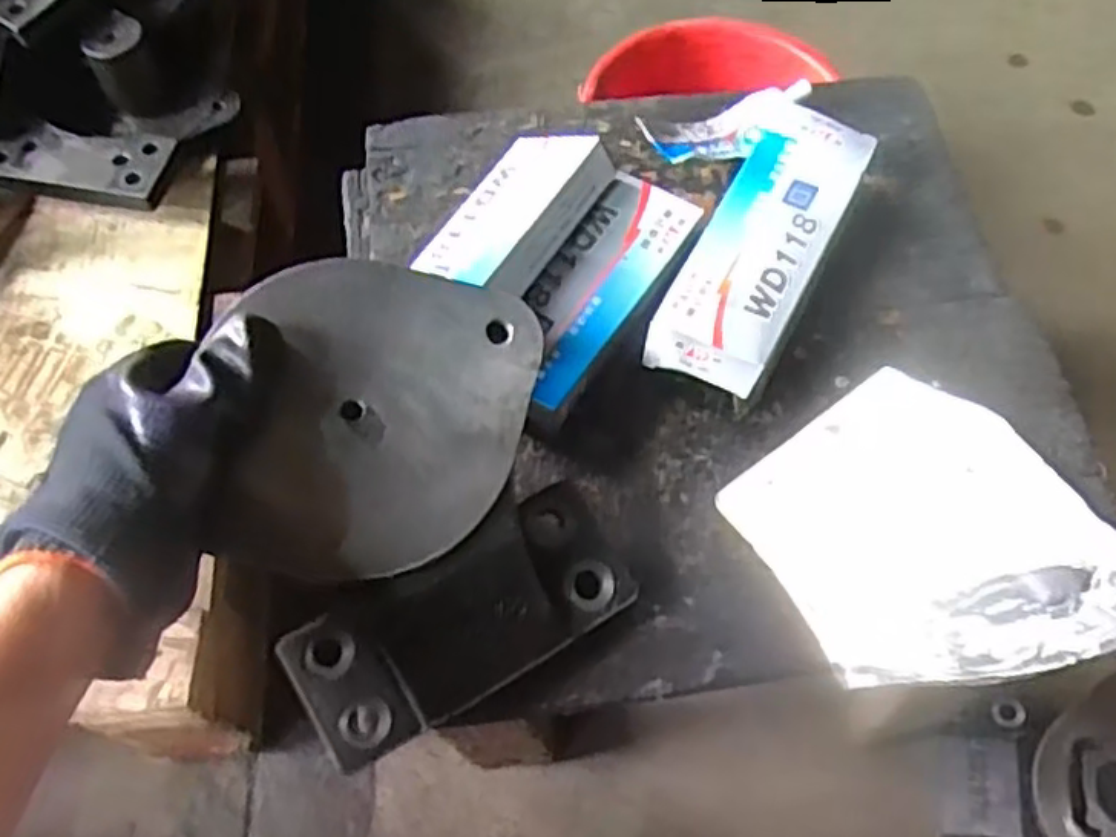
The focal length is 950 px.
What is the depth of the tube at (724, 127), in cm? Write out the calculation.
Edges: (640, 130), (811, 90)
Actual span ≈ 10.2 cm
Span in pixels = √((811 − 640)² + (130 − 90)²) = 176 px
Distance from the camera = focal length × actual span ÷ span in pixels = 950 × 10.2 ÷ 176 = 55.1 cm
